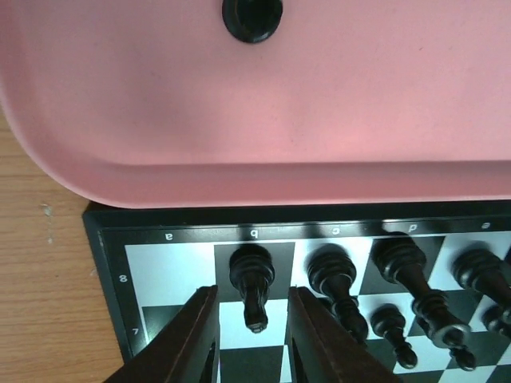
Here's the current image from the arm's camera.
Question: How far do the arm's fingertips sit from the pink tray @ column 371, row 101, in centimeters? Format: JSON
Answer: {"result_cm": 8.1}

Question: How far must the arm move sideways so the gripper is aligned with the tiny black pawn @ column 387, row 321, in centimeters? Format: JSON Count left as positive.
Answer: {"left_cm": -6.1}

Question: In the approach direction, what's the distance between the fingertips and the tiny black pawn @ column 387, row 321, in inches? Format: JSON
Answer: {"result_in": 1.3}

